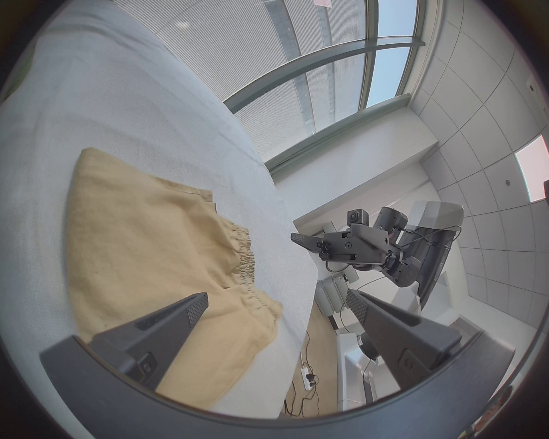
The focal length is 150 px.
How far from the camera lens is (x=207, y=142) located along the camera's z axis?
0.377 metres

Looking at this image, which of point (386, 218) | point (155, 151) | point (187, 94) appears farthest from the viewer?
point (187, 94)

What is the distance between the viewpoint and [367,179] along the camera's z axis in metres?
1.722

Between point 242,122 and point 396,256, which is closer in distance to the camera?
point 396,256

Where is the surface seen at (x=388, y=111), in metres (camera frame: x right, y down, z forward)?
(1.722, -1.633, 1.551)

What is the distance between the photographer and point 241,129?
1.121 metres

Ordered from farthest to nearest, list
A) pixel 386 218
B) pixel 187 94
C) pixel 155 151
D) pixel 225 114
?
pixel 225 114
pixel 187 94
pixel 386 218
pixel 155 151

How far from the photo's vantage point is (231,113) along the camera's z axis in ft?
3.449

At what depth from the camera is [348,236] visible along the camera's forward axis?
21.8cm

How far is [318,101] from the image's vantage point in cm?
135.4

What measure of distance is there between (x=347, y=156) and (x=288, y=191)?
0.953 meters

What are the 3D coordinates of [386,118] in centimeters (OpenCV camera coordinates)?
(165.4, -149.5, 158.7)

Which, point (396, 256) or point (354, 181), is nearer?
point (396, 256)

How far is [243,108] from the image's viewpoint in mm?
1155

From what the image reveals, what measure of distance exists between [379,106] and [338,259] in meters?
2.510

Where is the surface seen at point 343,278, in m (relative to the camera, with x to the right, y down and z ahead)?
(1.048, 0.892, 2.037)

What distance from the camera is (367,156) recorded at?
1707mm

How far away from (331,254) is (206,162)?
0.338 m

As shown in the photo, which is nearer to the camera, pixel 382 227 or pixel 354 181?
pixel 382 227

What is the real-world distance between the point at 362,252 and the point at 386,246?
0.133 feet

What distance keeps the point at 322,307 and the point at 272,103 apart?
2.796 m

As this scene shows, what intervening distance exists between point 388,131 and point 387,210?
2324mm

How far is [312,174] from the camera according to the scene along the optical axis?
1.930 meters
